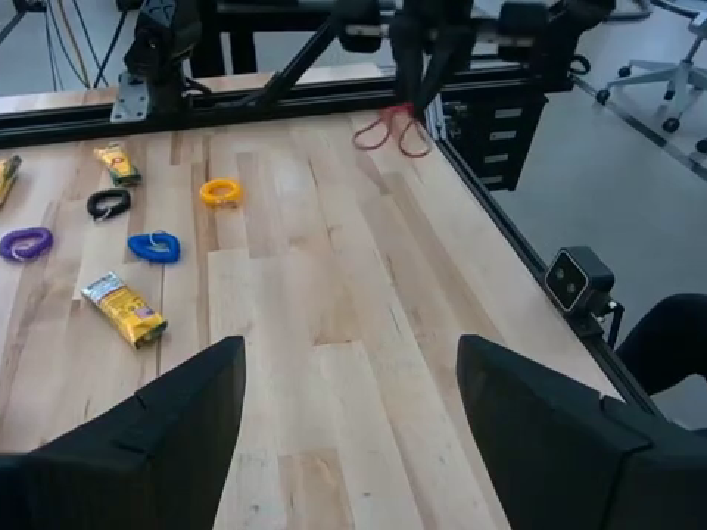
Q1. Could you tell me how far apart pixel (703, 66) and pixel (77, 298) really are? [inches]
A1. ~135.5 inches.

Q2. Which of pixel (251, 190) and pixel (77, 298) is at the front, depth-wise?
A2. Pixel (77, 298).

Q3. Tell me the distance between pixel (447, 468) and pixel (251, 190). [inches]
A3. ~15.0 inches.

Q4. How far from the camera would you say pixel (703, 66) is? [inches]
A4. ~111.2 inches.

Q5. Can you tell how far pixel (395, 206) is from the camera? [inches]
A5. ~22.0 inches.

